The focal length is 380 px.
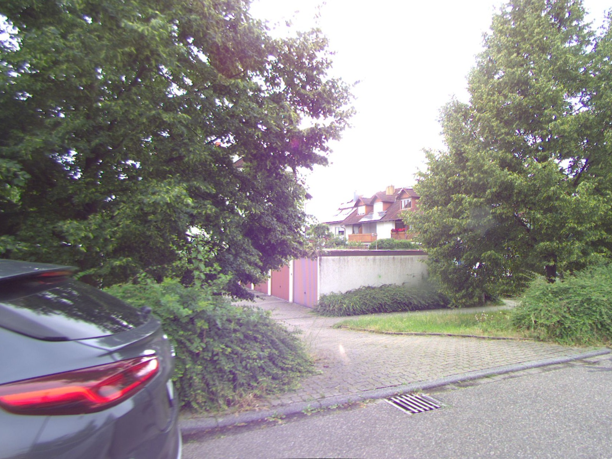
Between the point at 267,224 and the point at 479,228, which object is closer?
the point at 267,224

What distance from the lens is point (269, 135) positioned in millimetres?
5712

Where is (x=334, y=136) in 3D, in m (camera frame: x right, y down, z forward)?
(0.42, -1.31, 5.51)

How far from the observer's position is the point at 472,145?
10072mm

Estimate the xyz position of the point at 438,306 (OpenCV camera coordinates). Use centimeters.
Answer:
(564, 315, 1573)

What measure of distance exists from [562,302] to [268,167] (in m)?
5.71

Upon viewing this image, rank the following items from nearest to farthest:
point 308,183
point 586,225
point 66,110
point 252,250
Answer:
point 66,110, point 252,250, point 308,183, point 586,225

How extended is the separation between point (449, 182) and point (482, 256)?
7.31ft

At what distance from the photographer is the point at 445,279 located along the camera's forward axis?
46.7 feet

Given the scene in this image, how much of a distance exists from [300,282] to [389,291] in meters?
4.02

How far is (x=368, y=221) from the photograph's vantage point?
5368 centimetres

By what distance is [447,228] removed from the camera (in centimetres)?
1197

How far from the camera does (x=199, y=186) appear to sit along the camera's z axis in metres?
5.22

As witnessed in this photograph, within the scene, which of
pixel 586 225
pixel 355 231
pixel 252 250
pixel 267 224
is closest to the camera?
pixel 252 250

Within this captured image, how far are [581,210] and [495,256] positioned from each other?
7.84 feet

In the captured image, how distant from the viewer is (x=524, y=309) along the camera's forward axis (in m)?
6.87

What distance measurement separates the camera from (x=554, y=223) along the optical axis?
9258 mm

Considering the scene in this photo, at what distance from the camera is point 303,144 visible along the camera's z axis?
5746 mm

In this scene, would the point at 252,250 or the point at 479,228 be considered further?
the point at 479,228

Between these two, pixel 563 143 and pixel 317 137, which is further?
pixel 563 143

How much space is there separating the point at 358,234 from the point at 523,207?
139ft

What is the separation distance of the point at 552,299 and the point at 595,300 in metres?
0.71

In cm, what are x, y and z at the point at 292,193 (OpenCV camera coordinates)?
(-31, -77, 850)
